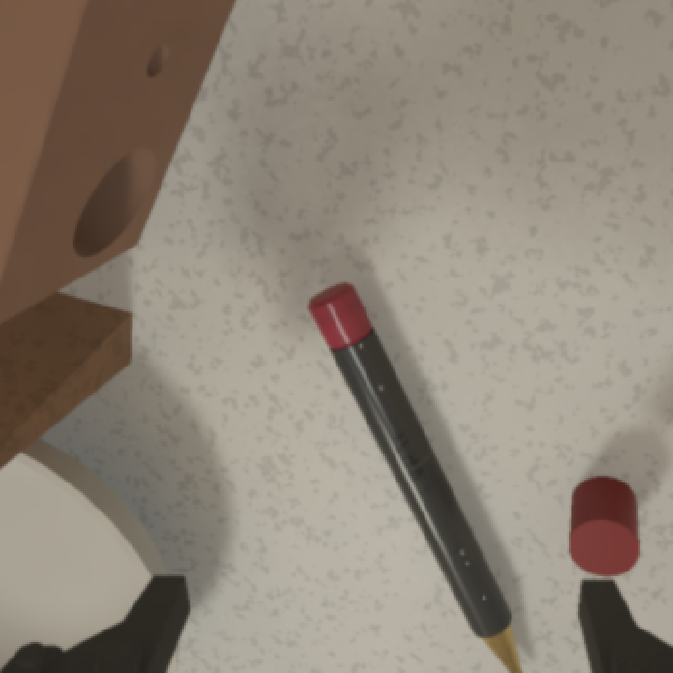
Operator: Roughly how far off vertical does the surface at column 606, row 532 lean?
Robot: 89°
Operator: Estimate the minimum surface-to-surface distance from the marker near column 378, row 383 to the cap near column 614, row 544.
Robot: 2.5 centimeters
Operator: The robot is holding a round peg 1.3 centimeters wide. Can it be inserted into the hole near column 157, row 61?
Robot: no
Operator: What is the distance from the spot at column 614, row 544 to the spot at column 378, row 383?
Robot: 6.2 centimeters
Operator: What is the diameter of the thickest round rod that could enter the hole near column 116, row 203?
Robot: 2.6 centimeters
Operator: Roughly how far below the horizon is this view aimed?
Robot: 59°
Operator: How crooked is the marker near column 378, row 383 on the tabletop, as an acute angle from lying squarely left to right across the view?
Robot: 63°
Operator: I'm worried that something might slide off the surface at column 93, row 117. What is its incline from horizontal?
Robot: 90°
